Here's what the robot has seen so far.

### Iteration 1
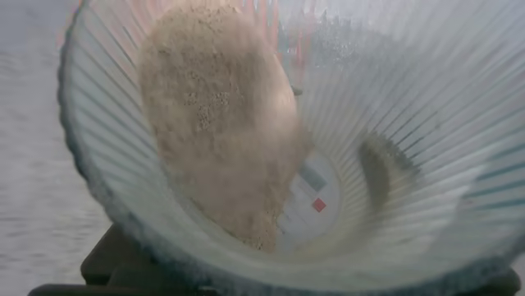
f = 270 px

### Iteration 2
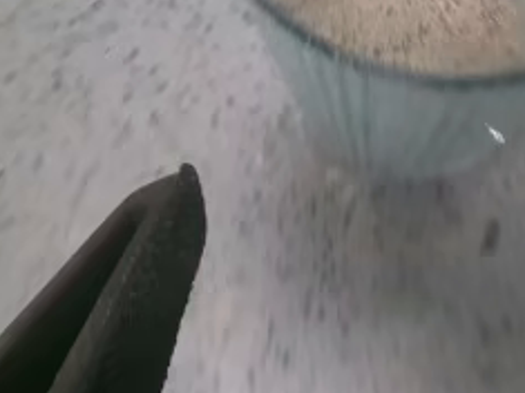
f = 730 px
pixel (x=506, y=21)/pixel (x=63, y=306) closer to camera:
pixel (x=63, y=306)
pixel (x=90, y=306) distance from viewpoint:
93 millimeters
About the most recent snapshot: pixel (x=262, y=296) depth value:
212 millimeters
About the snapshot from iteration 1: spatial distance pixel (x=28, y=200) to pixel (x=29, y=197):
2 millimeters
